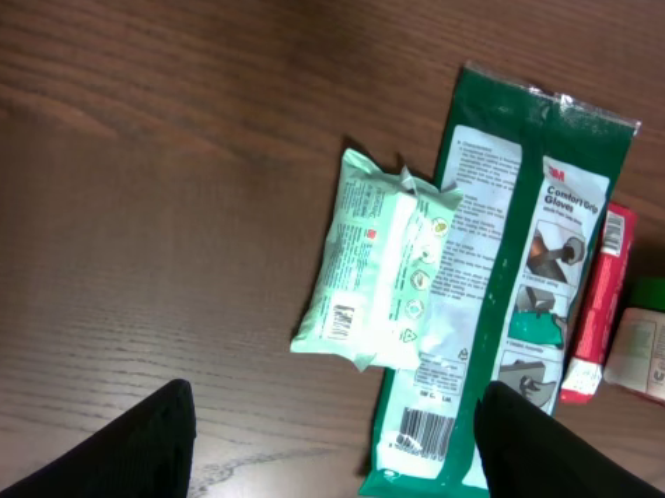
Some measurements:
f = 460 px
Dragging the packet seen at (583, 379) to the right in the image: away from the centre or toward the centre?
away from the centre
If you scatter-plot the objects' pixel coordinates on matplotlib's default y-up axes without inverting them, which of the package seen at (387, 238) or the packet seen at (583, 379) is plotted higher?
the packet
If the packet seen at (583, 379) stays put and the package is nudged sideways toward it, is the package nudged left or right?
right
